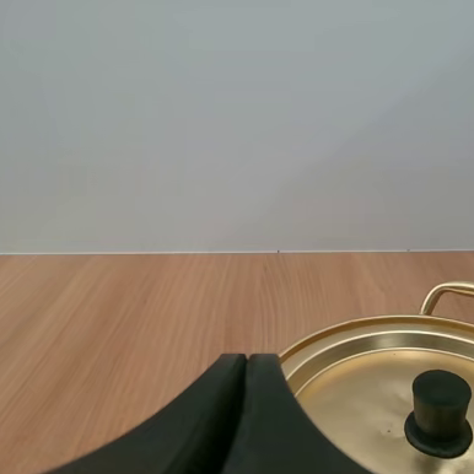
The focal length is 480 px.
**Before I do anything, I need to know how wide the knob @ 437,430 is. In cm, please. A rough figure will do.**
2 centimeters.

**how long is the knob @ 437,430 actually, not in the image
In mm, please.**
33 millimeters.

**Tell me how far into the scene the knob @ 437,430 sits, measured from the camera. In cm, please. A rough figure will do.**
18 centimeters.

